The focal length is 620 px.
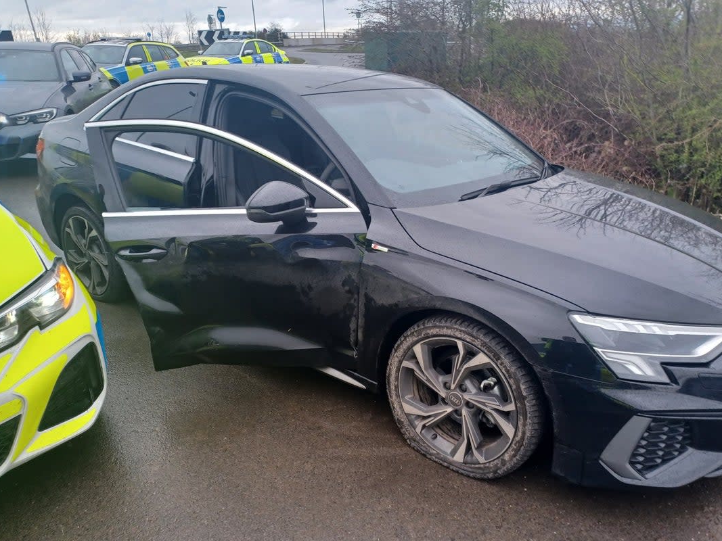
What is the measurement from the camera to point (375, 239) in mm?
2589

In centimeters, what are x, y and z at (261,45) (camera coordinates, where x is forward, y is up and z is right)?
(2082, 748, -330)

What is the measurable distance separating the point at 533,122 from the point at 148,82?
15.0 ft

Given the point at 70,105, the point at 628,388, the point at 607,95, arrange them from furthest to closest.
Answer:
the point at 70,105, the point at 607,95, the point at 628,388

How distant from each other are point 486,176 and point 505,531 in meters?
1.65

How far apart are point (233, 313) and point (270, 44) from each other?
21067mm

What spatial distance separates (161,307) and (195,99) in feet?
3.52

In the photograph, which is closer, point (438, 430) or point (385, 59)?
point (438, 430)

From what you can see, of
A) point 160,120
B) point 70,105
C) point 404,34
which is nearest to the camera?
point 160,120

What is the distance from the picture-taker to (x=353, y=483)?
259 cm

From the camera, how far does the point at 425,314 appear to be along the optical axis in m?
2.53

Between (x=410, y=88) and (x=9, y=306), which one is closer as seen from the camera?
(x=9, y=306)

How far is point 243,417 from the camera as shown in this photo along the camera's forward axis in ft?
10.1

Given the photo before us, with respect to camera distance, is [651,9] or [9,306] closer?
[9,306]

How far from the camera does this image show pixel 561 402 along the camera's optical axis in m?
2.20

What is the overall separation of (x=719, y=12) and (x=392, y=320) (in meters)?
5.20

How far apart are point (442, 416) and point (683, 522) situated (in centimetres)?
98

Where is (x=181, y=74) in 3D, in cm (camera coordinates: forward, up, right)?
(340, 106, -97)

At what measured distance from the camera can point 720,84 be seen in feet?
17.9

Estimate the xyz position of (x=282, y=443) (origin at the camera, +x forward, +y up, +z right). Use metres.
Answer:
(2.86, -0.79, -0.36)

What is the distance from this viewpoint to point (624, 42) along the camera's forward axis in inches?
256

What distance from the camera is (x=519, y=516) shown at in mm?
2393

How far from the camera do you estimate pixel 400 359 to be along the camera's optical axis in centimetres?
264
